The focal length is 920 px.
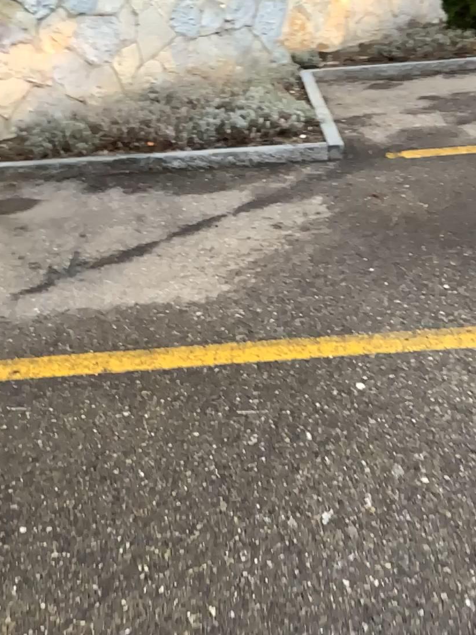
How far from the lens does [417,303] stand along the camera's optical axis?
127 inches

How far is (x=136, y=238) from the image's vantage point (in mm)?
4054

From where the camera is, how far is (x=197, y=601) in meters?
1.97

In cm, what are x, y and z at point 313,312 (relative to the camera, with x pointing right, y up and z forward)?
(27, 2, 325)

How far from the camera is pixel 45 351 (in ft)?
10.2

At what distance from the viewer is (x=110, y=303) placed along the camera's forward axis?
3.42m

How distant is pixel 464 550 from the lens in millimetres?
2056

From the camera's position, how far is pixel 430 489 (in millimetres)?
2259

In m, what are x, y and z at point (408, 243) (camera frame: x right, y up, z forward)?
(0.70, 0.31, 3.78)

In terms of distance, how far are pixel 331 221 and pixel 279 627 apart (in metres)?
2.45

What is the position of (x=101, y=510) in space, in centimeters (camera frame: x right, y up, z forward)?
(-33, -47, 228)

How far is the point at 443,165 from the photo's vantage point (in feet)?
15.6

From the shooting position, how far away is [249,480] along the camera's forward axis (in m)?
2.35
